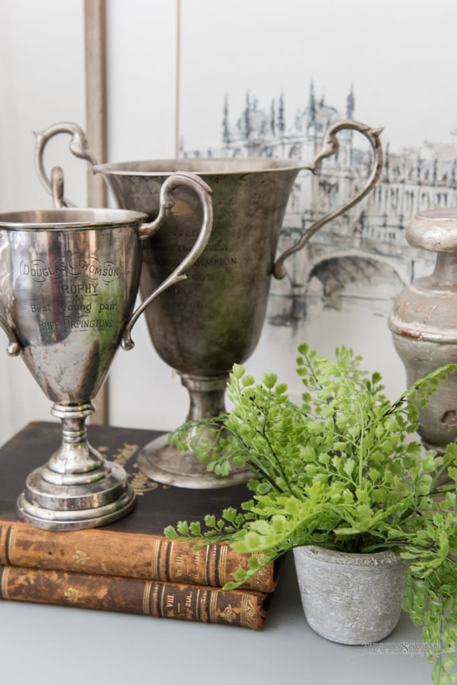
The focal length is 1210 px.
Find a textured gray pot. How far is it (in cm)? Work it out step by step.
Pixel: (350, 593)
Edges: (297, 574), (400, 611)
Size in pixels = sqrt((400 - 297)^2 + (611 - 574)^2) = 109 px
Actual size: about 7.9 cm
Distance from the camera = focal length * actual size / size in pixels = 1210 * 7.9 / 109 = 87.7 cm
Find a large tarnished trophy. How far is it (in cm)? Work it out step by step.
Pixel: (217, 274)
Edges: (178, 485), (227, 159)
Size in pixels = sqrt((227 - 178)^2 + (485 - 159)^2) = 330 px
Actual size: about 27.6 cm
Distance from the camera = focal length * actual size / size in pixels = 1210 * 27.6 / 330 = 101.2 cm
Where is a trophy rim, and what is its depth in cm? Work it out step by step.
Pixel: (199, 167)
Edges: (92, 169), (306, 165)
Size in pixels = sqrt((306 - 92)^2 + (169 - 165)^2) = 214 px
Actual size: about 18.8 cm
Distance from the camera = focal length * actual size / size in pixels = 1210 * 18.8 / 214 = 106.3 cm
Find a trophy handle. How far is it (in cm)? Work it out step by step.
Pixel: (154, 227)
Edges: (130, 348), (196, 175)
Size in pixels = sqrt((196 - 130)^2 + (348 - 175)^2) = 185 px
Actual size: about 14.2 cm
Distance from the camera = focal length * actual size / size in pixels = 1210 * 14.2 / 185 = 92.9 cm
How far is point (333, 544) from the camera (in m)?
0.867
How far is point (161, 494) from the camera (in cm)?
102.5
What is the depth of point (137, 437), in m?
1.142
